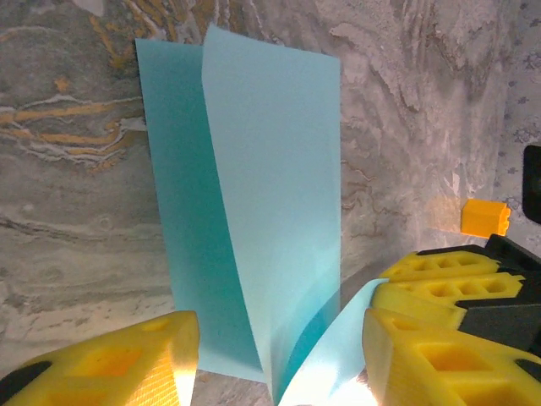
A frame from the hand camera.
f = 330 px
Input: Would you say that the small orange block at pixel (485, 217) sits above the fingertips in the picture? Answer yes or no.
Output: Yes
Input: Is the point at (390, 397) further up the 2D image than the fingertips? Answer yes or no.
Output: No
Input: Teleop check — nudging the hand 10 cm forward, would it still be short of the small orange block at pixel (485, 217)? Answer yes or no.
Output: Yes
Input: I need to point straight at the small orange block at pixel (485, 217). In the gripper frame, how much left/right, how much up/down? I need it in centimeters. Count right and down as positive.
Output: [23.1, 10.0]
